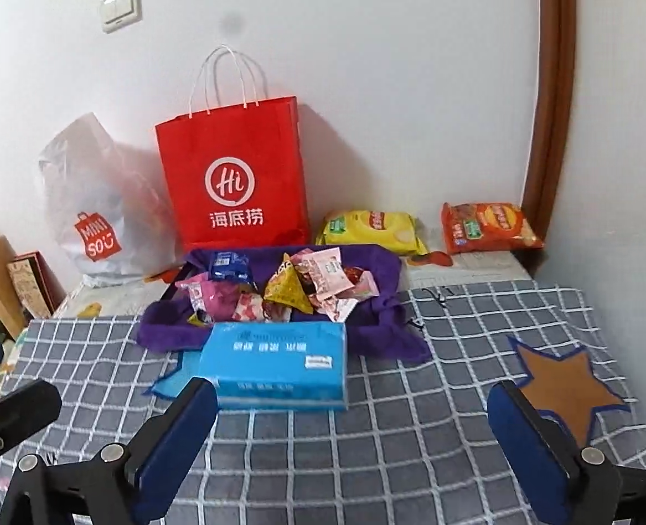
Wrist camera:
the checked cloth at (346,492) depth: 9.8 inches
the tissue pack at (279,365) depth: 12.7 inches
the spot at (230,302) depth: 17.0 inches
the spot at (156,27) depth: 18.2 inches
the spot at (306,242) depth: 23.5 inches
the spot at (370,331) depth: 15.2 inches
